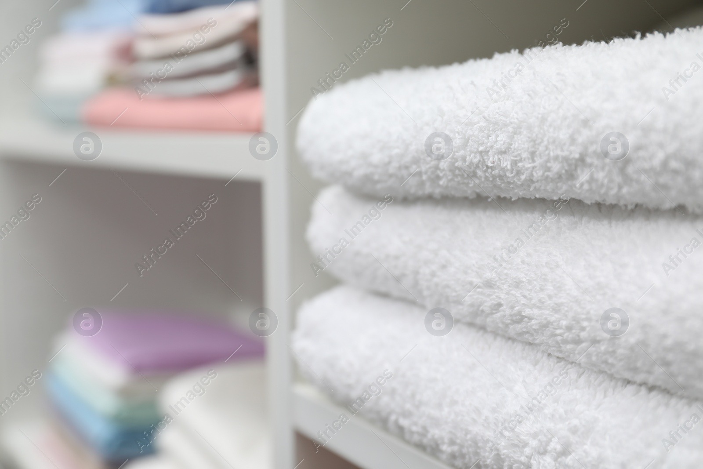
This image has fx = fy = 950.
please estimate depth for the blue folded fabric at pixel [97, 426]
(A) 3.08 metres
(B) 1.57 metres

B

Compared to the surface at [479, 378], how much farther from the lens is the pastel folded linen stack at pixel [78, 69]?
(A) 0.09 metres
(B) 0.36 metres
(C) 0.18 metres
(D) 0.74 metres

D

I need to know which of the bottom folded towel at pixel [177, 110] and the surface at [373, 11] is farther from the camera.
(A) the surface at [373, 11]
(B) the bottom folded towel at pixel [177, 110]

B

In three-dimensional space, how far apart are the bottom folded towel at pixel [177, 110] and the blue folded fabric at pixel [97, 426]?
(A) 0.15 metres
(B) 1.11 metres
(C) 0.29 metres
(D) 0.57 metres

D

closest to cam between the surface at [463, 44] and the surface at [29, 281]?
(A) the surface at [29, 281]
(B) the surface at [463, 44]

B

